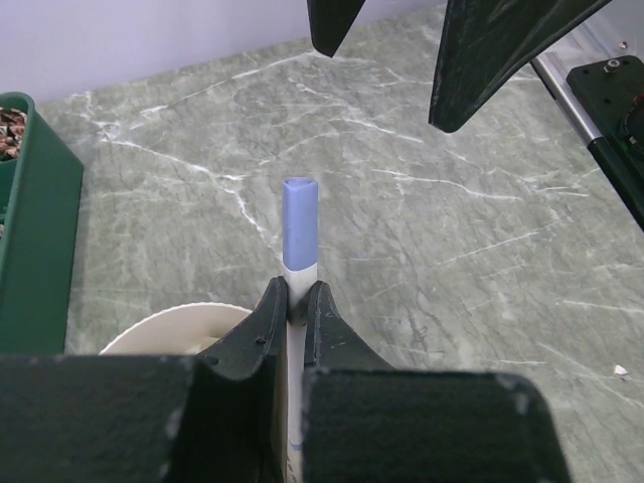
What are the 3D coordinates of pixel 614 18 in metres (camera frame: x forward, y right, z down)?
(0.417, 0.314, -0.241)

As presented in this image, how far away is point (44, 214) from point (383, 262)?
28.8 centimetres

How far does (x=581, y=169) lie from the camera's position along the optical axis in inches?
13.64

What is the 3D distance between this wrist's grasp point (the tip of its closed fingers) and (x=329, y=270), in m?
0.182

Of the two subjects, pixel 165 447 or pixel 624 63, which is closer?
pixel 165 447

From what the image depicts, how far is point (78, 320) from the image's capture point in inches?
13.21

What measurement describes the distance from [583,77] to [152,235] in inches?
17.26

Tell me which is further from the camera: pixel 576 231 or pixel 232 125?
pixel 232 125

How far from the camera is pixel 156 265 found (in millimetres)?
351

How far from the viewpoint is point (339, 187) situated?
0.365m

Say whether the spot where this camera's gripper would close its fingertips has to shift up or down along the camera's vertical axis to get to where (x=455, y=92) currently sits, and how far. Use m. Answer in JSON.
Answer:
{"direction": "up", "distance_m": 0.067}

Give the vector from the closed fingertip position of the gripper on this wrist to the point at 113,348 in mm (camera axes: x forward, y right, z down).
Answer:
(74, -112, 42)

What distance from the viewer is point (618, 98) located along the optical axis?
36.2 centimetres

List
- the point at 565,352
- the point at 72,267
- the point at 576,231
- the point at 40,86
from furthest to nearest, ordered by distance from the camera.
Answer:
the point at 40,86 > the point at 72,267 > the point at 576,231 > the point at 565,352

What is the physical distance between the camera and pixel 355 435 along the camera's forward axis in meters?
0.030

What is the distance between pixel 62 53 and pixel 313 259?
1.587 ft

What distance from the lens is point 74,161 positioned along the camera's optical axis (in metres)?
0.394

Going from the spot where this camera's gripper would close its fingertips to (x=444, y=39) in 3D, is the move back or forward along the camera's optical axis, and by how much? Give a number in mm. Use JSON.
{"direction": "back", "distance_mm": 31}

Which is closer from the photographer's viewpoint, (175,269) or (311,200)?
(311,200)

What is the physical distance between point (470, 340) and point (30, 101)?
41.7cm

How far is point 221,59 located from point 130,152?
155 mm

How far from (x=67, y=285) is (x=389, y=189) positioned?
11.79 inches

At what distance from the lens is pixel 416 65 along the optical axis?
423mm

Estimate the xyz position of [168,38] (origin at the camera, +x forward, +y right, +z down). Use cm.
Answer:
(45.3, -17.7, -23.8)

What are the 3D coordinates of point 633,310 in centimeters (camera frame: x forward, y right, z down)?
(29.0, 23.3, 4.9)

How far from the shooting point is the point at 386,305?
1.024ft

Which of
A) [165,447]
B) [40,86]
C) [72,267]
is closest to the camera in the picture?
[165,447]
